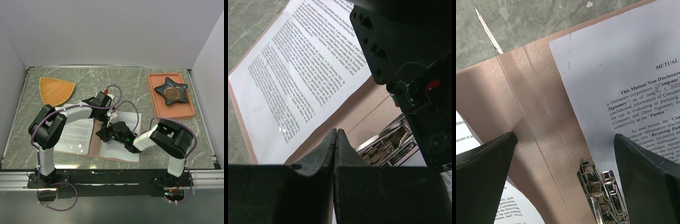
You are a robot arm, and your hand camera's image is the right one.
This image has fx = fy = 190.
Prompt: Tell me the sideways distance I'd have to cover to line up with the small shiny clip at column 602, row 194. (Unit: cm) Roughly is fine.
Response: Right: 3 centimeters

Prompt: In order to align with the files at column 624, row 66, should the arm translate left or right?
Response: Right

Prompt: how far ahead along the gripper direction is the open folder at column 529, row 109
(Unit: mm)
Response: About 13 millimeters

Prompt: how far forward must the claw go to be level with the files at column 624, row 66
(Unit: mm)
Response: About 30 millimeters

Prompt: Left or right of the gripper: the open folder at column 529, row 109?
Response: Left

